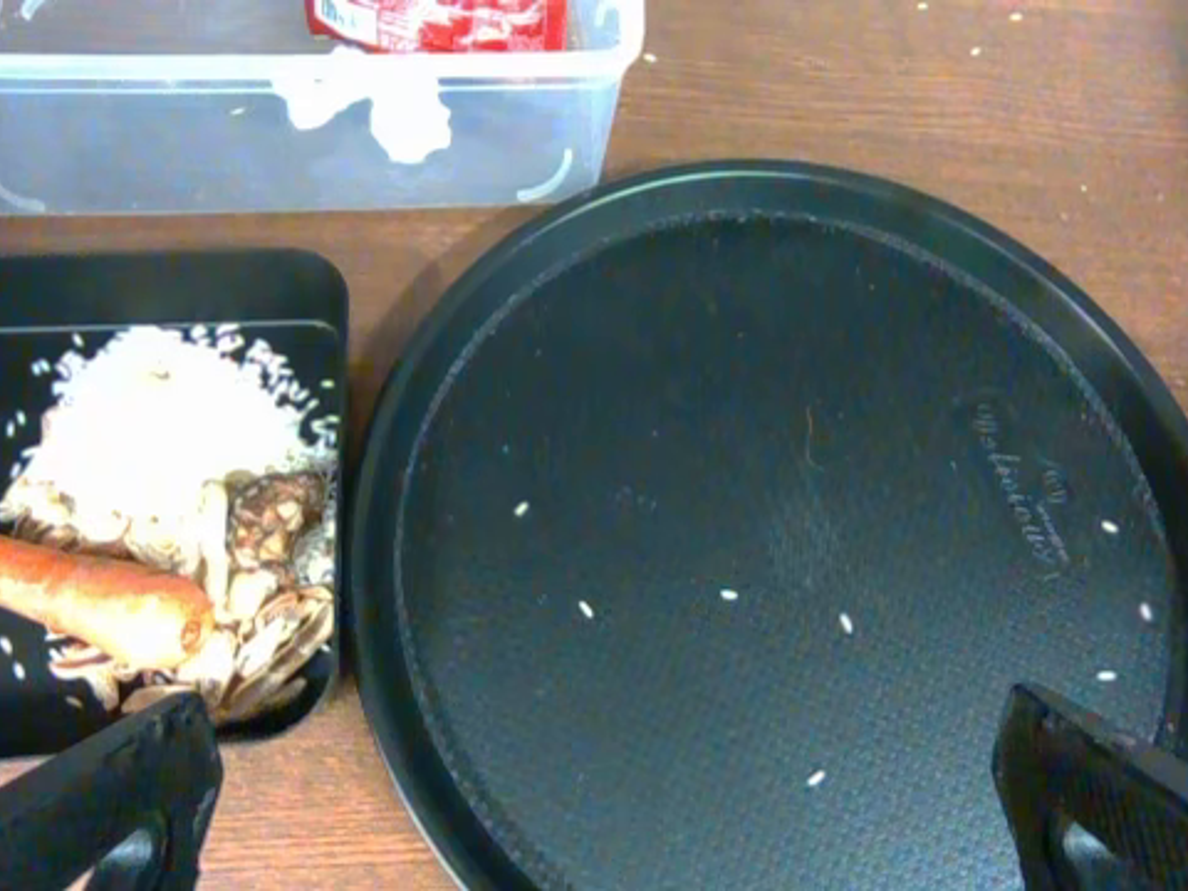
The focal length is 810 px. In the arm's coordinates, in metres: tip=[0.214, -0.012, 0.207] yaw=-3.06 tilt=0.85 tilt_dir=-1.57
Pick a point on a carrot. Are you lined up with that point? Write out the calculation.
Carrot: pixel (55, 587)
Spot straight below the gripper: (557, 763)
Error right in the image ≈ -0.170 m
Error up in the image ≈ 0.052 m
Image right, in the arm's axes = (cos(yaw), sin(yaw)) = (cos(-3.06), sin(-3.06)) = (-0.997, -0.082)
Image up, in the arm's axes = (-sin(yaw), cos(yaw)) = (0.082, -0.997)
Move = error right × image right + error up × image up = -0.170 × (-0.997, -0.082) + 0.052 × (0.082, -0.997) = (0.174, -0.038) m
Goal = tip + move = (0.214, -0.012) + (0.174, -0.038) = (0.388, -0.050) m
Distance to move = √(0.174² + (-0.038)²) = 0.178 m
Lined up (within 0.02 m)? 0.178 ≥ 0.02, so no
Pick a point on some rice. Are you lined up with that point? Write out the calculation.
Rice: pixel (154, 421)
Spot straight below the gripper: (557, 763)
Error right in the image ≈ -0.164 m
Error up in the image ≈ 0.124 m
Image right, in the arm's axes = (cos(yaw), sin(yaw)) = (cos(-3.06), sin(-3.06)) = (-0.997, -0.082)
Image up, in the arm's axes = (-sin(yaw), cos(yaw)) = (0.082, -0.997)
Move = error right × image right + error up × image up = -0.164 × (-0.997, -0.082) + 0.124 × (0.082, -0.997) = (0.174, -0.110) m
Goal = tip + move = (0.214, -0.012) + (0.174, -0.110) = (0.388, -0.122) m
Distance to move = √(0.174² + (-0.110)²) = 0.206 m
Lined up (within 0.02 m)? 0.206 ≥ 0.02, so no
